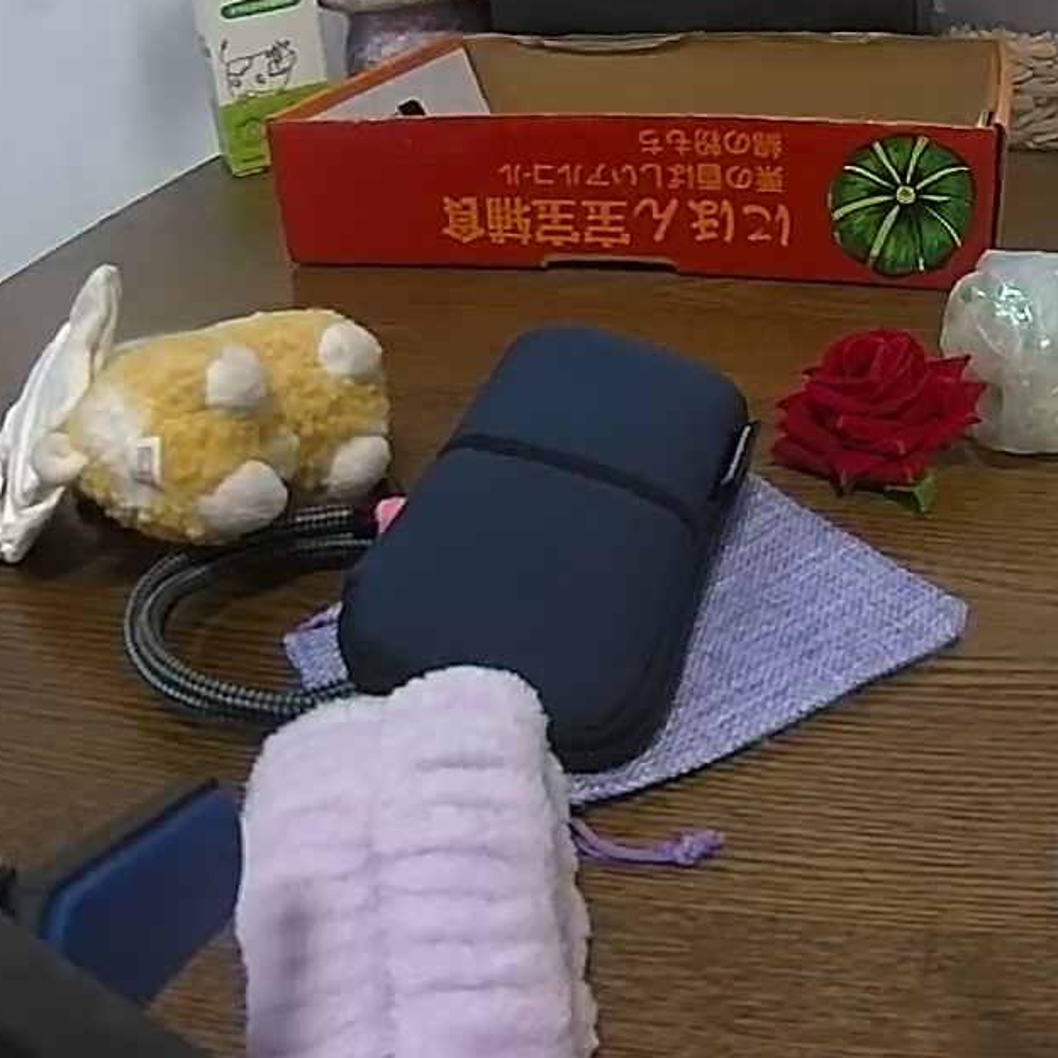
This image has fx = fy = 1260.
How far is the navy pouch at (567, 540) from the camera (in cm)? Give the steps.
Actual span ≈ 7.0 cm
Opposite edges: (418, 485), (701, 590)
Span in pixels = √((701 - 418)² + (590 - 485)²) = 302 px
Distance = focal length · actual span / span in pixels = 1260 · 7.0 / 302 = 29.2 cm
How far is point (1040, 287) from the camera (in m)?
0.358
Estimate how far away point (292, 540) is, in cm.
32.8
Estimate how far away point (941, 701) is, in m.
0.281
